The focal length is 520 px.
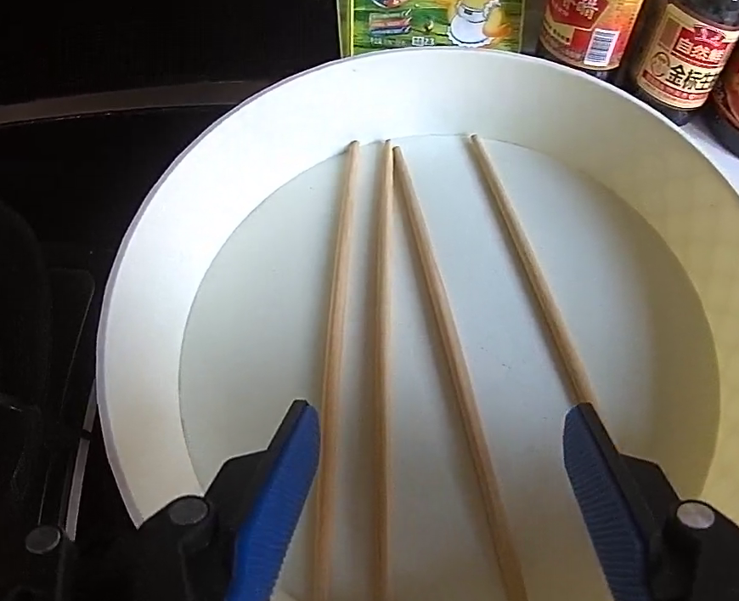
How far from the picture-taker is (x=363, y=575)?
0.612ft

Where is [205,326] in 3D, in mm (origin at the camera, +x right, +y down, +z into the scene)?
(-79, 13, 243)

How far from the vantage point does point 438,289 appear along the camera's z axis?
0.243 metres

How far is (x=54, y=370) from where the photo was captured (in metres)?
0.257

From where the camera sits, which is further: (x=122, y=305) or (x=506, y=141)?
(x=506, y=141)

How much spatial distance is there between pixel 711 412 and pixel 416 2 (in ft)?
1.038

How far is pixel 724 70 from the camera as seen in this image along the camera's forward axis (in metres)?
0.291

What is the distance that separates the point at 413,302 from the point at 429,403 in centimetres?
4.9

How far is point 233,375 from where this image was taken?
0.760ft

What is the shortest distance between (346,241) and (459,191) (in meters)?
0.068

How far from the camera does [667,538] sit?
0.220 feet

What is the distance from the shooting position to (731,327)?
0.693 ft

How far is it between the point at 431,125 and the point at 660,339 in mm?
172

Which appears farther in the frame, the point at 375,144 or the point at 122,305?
the point at 375,144

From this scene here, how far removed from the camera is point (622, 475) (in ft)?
0.273

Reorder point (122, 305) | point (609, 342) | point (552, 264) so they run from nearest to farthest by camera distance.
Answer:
point (122, 305) → point (609, 342) → point (552, 264)

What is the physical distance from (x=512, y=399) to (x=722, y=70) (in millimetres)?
300

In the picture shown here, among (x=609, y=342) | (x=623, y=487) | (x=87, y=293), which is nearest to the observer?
(x=623, y=487)

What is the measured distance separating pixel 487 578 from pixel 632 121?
0.231m

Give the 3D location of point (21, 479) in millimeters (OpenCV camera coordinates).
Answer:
(-163, 83, 191)

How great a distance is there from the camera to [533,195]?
0.270 m

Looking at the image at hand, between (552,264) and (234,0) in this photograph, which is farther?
(234,0)

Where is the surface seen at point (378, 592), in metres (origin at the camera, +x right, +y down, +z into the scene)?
(0.000, 0.115, 0.183)
